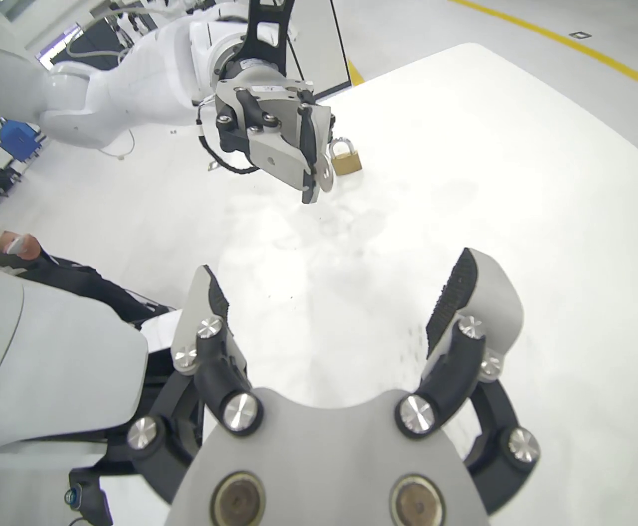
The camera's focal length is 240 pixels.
[request] Which is the more faraway one, the brass padlock at [347, 159] or the spot at pixel [375, 60]?
[reply] the spot at pixel [375, 60]
[request] Is the white table at [499, 149] less than 0.2 metres from the camera? Answer yes or no.
[reply] no
[request] Which sits closer to the camera, the spot at pixel [463, 59] or the spot at pixel [102, 203], in this frame?
[reply] the spot at pixel [463, 59]
